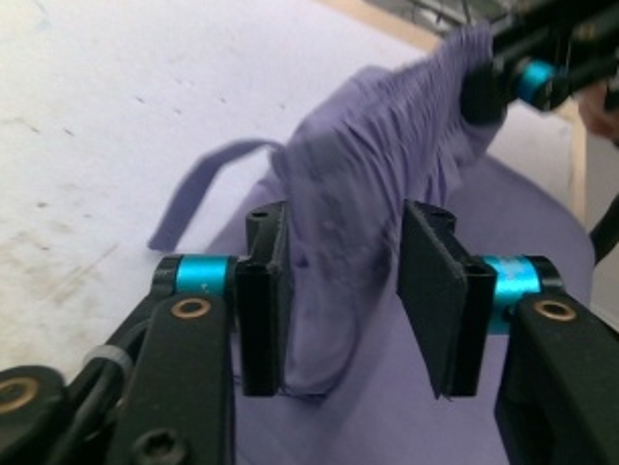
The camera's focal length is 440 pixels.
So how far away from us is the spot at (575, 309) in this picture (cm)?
7.0 centimetres
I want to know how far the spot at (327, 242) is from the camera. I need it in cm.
13.2 centimetres
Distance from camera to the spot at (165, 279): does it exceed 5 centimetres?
yes
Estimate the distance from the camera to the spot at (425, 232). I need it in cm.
9.4 centimetres
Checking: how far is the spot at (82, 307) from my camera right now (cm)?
13.9 centimetres
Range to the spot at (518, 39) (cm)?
17.0 centimetres
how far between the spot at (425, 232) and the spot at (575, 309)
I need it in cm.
3.2 centimetres
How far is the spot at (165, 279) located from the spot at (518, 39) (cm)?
16.3 centimetres
